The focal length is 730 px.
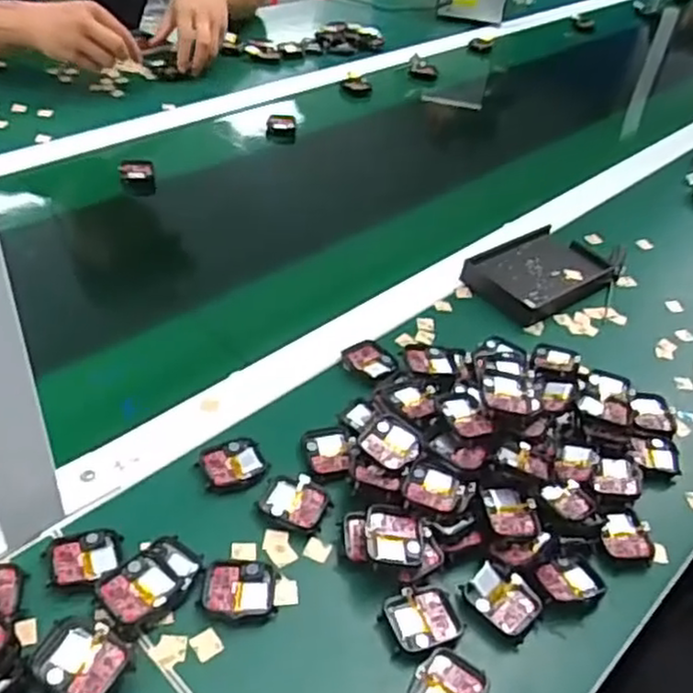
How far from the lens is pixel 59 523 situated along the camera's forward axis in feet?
1.534

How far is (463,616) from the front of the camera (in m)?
0.450

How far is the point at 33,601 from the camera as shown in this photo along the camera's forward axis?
0.426 meters

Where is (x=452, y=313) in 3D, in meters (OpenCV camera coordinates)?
(0.100, -0.031, 0.688)

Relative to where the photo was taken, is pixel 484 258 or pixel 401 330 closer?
pixel 401 330

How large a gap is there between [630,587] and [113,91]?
0.888 metres

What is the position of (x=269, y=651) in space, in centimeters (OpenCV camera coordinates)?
(-4.5, 17.9, 42.8)

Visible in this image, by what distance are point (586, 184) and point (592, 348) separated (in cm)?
30.3

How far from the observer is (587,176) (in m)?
0.929

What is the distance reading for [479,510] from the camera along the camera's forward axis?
0.488 meters

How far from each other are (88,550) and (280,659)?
138mm

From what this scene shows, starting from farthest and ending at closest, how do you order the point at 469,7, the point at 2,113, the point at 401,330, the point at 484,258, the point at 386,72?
1. the point at 469,7
2. the point at 386,72
3. the point at 2,113
4. the point at 484,258
5. the point at 401,330

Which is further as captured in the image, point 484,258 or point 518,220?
point 518,220

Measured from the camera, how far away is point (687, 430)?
23.80 inches

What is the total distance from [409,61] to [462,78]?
19.6 cm

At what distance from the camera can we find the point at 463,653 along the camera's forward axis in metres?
0.432

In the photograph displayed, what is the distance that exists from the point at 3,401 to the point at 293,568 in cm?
20.4

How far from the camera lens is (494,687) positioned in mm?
421

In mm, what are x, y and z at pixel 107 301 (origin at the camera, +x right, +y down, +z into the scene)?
(-449, -85, 1374)

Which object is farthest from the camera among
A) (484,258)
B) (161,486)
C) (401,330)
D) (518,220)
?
(518,220)

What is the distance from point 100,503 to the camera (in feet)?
1.585

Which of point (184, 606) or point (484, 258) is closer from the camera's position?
point (184, 606)

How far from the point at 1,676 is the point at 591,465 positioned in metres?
0.397
